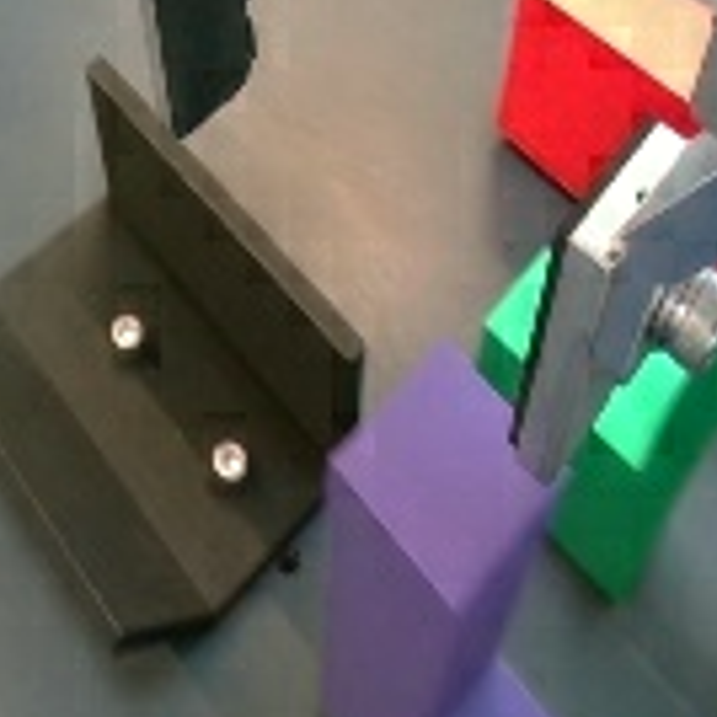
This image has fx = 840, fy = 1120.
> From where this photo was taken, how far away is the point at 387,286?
29 centimeters
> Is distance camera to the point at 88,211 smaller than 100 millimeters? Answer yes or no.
no
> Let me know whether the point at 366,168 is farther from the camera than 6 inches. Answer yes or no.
yes
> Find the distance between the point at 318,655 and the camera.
23 centimeters
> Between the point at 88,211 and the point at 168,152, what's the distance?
6 centimeters
